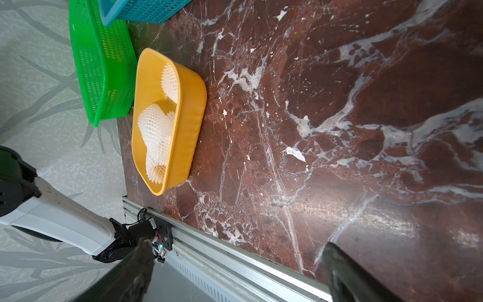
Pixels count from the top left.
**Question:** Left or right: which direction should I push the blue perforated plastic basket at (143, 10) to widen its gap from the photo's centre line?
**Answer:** left

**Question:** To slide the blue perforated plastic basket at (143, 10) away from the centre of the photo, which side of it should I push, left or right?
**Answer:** right

